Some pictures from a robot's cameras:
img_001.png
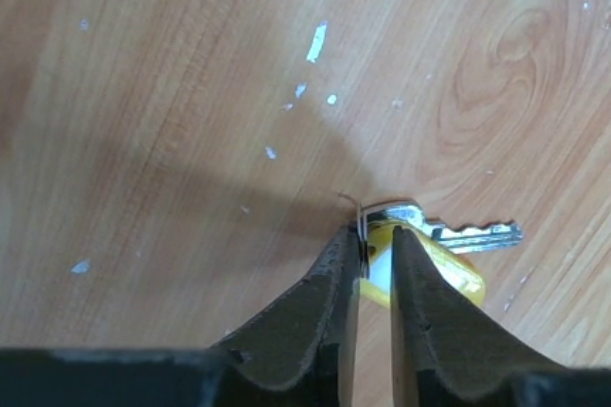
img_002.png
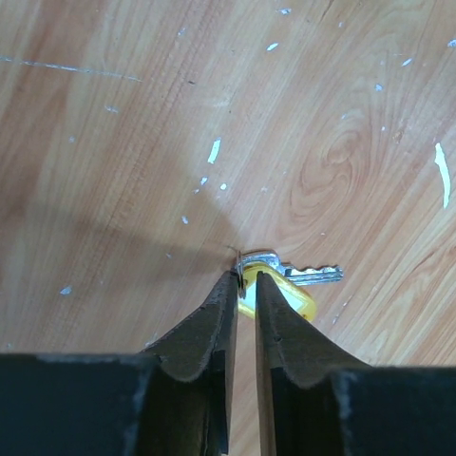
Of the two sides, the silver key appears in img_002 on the right.
